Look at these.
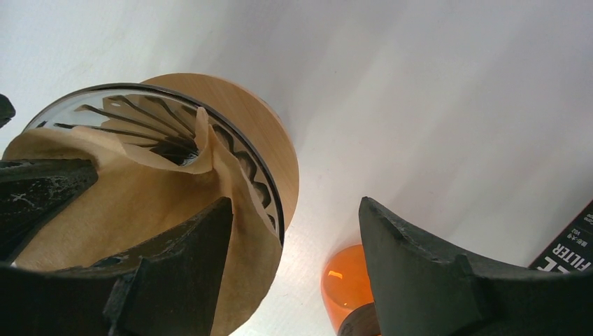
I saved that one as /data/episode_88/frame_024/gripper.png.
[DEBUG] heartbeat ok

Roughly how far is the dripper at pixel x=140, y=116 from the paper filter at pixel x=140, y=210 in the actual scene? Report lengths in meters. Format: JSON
{"answer_m": 0.050}

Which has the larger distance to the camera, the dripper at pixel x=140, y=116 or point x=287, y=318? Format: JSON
{"answer": "point x=287, y=318"}

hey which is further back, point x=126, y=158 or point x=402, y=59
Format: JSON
{"answer": "point x=402, y=59"}

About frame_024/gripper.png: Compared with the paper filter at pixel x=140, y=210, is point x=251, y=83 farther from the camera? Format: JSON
{"answer": true}

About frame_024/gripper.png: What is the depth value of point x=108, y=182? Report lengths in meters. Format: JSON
{"answer_m": 0.133}

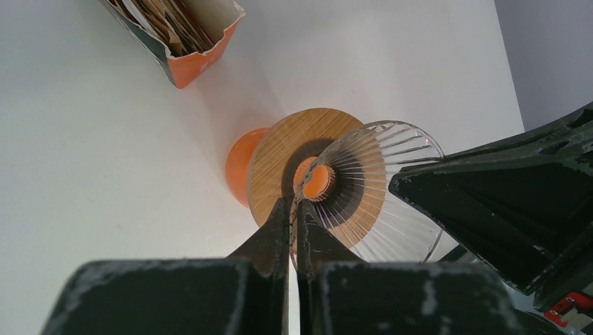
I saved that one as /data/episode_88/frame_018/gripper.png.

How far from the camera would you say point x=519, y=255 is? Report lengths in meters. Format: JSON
{"answer_m": 0.130}

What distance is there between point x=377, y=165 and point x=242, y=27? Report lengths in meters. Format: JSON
{"answer_m": 0.199}

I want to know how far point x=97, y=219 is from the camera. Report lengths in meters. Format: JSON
{"answer_m": 0.260}

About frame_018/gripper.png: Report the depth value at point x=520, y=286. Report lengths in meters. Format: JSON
{"answer_m": 0.128}

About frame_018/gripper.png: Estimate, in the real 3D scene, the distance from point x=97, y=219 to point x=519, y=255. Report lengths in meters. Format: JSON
{"answer_m": 0.302}

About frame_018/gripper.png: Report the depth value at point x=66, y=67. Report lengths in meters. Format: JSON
{"answer_m": 0.240}

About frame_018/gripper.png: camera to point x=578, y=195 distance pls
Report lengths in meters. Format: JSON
{"answer_m": 0.109}

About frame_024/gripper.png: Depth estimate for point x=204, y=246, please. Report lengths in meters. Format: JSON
{"answer_m": 0.104}

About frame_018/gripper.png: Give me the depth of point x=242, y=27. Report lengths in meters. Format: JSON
{"answer_m": 0.287}

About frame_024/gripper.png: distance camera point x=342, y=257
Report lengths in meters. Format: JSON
{"answer_m": 0.298}

